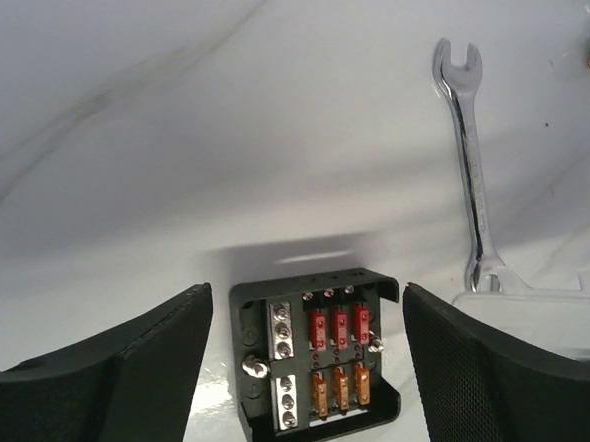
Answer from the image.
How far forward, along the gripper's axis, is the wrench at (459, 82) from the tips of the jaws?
15.5 centimeters.

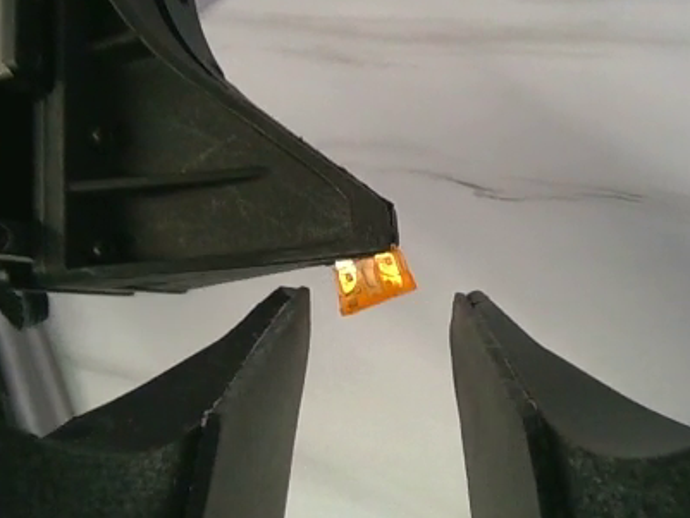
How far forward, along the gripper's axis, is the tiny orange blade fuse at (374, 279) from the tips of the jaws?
1.0 centimeters.

